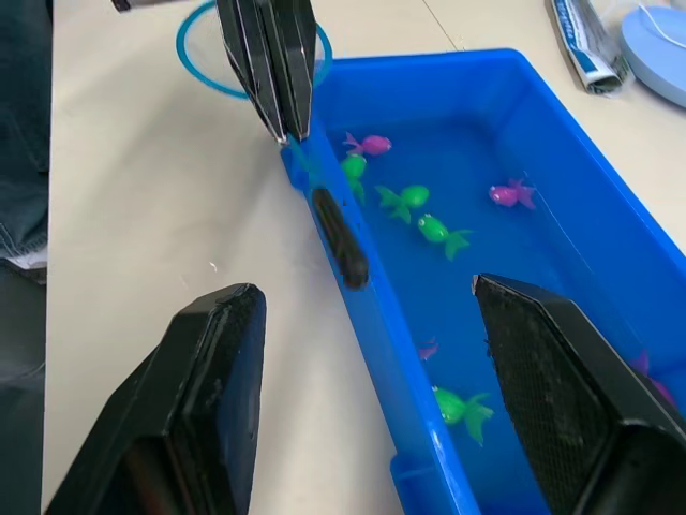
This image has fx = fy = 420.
<question>Which of these two is further from the camera: the surface at <477, 111>, the surface at <567, 422>?</question>
<answer>The surface at <477, 111></answer>
<question>Is the distance from the camera to the surface at <557, 149> smaller than the distance from the camera to the surface at <548, 437>?</question>
<answer>Nope</answer>
<question>So how far away from us is the surface at <325, 357> in this picture?</question>
<answer>Roughly 25.8cm</answer>
<question>Estimate the camera's range to the surface at <524, 194>.</question>
<answer>Roughly 33.0cm</answer>
<question>Is the separation between the surface at <69, 195> and the camera under 10cm?</question>
<answer>Nope</answer>
